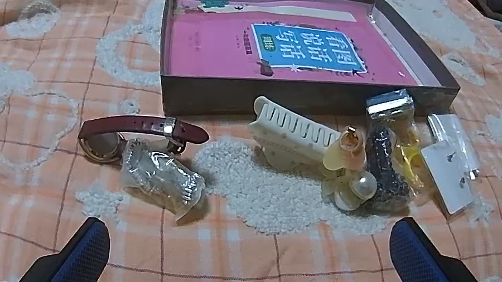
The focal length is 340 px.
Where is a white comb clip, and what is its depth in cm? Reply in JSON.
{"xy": [292, 142], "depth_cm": 25.4}
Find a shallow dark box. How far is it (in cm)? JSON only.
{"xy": [208, 94], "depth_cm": 27.3}
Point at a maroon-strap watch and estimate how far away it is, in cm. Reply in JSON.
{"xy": [100, 139], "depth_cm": 24.1}
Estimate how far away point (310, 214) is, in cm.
24.6
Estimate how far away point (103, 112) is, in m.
0.273
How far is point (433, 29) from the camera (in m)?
0.509
